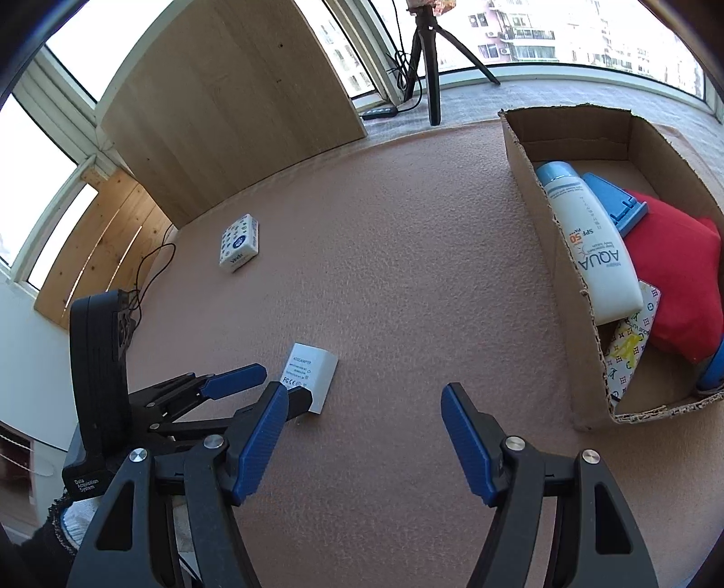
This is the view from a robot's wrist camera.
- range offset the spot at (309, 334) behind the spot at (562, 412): 11.2 cm
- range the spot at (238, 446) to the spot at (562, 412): 17.3 cm
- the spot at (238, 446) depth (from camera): 7.2 cm
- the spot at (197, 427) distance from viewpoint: 12.6 cm
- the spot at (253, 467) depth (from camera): 7.3 cm
